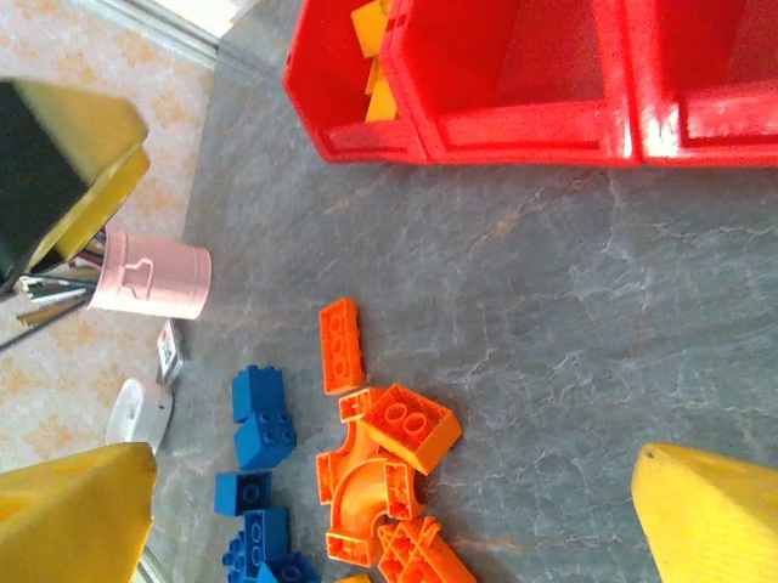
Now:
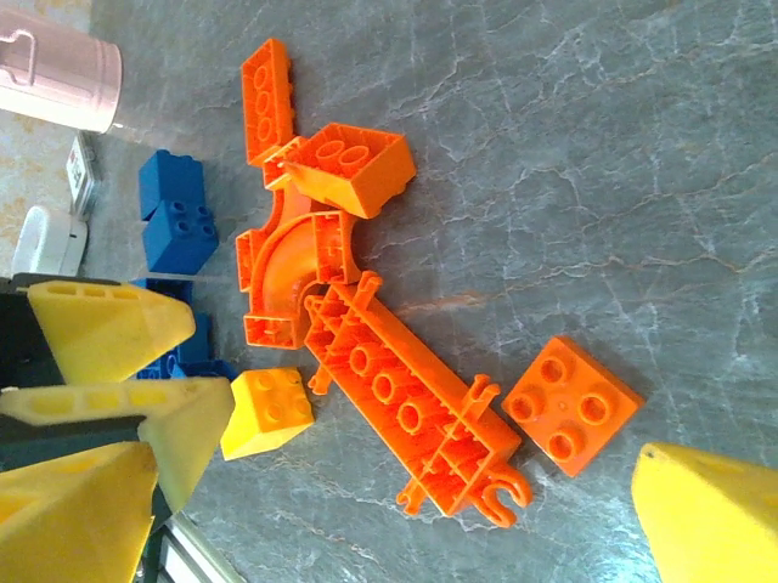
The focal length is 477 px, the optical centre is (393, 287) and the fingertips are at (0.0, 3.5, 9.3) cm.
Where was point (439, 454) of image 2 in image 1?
out of view
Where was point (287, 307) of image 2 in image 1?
[361, 529]
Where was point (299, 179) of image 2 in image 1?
[371, 430]
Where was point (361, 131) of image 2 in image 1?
[419, 399]
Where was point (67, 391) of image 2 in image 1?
out of view
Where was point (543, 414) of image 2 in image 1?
out of view
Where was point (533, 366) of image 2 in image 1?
out of view
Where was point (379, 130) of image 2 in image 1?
[432, 399]
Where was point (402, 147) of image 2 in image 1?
[451, 419]
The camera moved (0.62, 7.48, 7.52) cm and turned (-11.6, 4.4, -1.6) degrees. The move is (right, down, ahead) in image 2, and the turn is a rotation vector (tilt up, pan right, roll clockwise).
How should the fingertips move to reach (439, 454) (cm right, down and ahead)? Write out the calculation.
In image 1: out of view, so can't triangulate
Depth: about 16.2 cm
Right of the camera = (x - centre x) * depth / focal length = (439 - 393) * 16.2 / 477 = 1.6 cm
Down from the camera = (y - centre y) * depth / focal length = (454 - 287) * 16.2 / 477 = 5.7 cm
Offset = (right, down, depth) - fingertips = (1.6, 5.7, 16.2) - (0.0, 3.5, 9.3) = (1.6, 2.2, 6.9) cm
Between the fingers? no
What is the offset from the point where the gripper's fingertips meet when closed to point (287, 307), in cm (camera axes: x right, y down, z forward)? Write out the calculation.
In image 1: (361, 529)
Lens distortion: small
Corrected for the turn = (361, 529) rotated by (11.6, -4.4, 1.6) degrees = (323, 418)
Disparity in y = 418 - 307 = 111 px
Pixels from centre = 418 - 287 = 131 px
Depth = (focal length * move down - pixels from centre * move ahead) / disparity = (477 * 7.48 - 131 * 7.52) / 111 = (3567.96 - 985.12) / 111 = 2582.84 / 111 = 23.3 cm
Right of the camera = (x - centre x) * depth / focal length = (287 - 393) * 23.3 / 477 = -5.2 cm
Down from the camera = (y - centre y) * depth / focal length = (307 - 287) * 23.3 / 477 = 1.0 cm
Offset = (right, down, depth) - fingertips = (-5.2, 1.0, 23.3) - (0.0, 3.5, 9.3) = (-5.2, -2.5, 14.0) cm
Between the fingers? no
